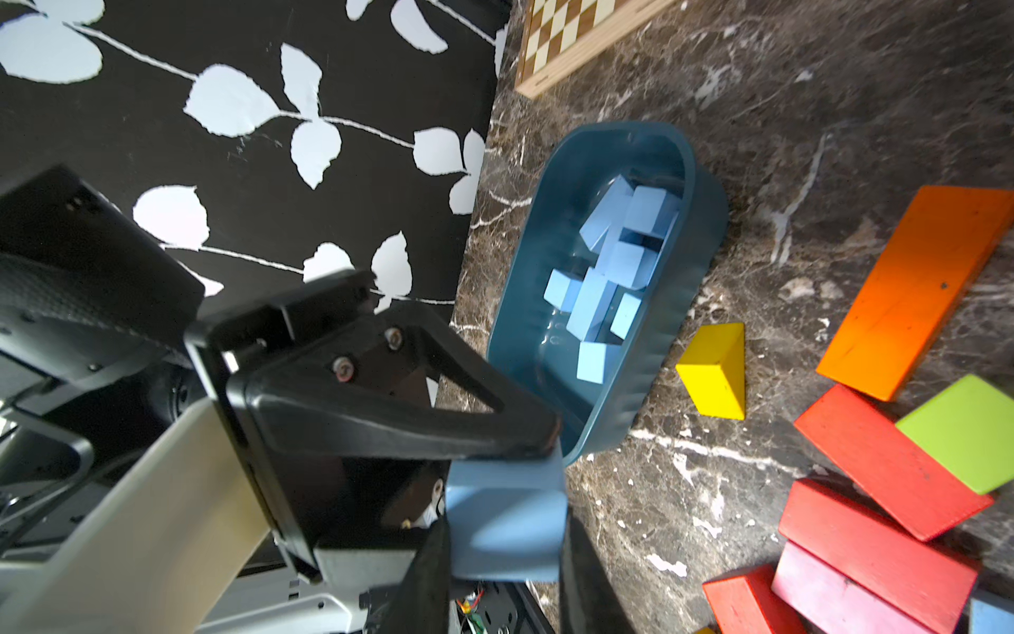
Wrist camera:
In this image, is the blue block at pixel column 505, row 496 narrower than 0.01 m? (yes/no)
No

